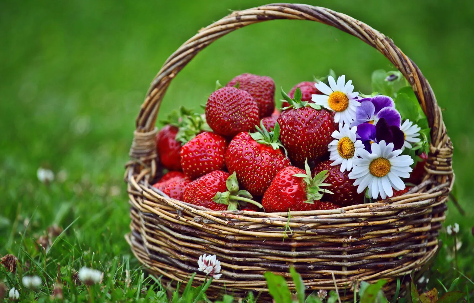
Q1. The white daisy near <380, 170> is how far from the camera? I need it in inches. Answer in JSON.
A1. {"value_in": 14.5}

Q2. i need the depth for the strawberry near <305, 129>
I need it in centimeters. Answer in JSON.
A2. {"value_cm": 38.3}

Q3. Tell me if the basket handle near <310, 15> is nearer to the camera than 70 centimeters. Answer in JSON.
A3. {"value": true}

